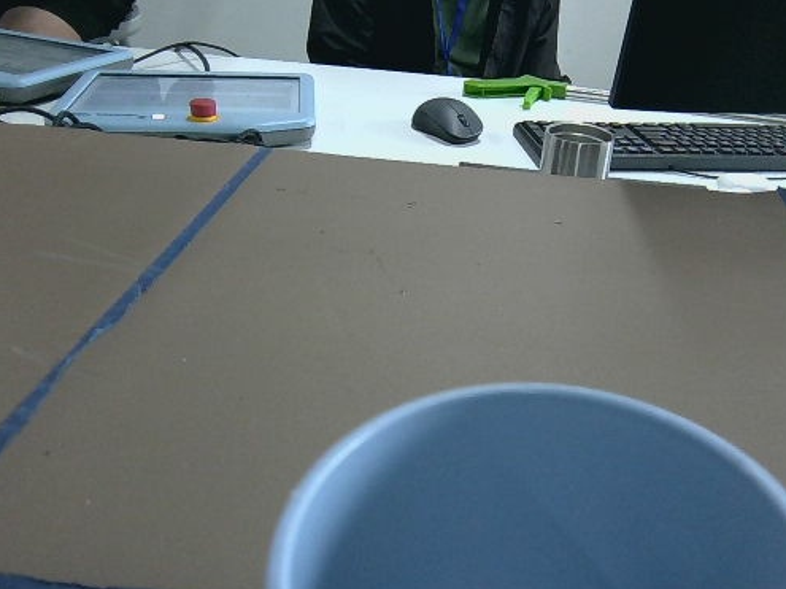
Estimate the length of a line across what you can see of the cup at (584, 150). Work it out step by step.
Physical size: about 5.5 cm
Opposite edges: (542, 146), (609, 153)
Size in pixels = sqrt((609 - 542)^2 + (153 - 146)^2) = 67 px
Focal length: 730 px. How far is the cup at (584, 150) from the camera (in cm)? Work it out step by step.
Distance from the camera = focal length * physical size / size in pixels = 730 * 5.5 / 67 = 59.9 cm
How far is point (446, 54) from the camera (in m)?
1.37
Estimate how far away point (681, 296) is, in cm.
42.0
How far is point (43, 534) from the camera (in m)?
0.24
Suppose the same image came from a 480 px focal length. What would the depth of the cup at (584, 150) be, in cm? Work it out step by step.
Distance from the camera = focal length * physical size / size in pixels = 480 * 5.5 / 67 = 39.4 cm
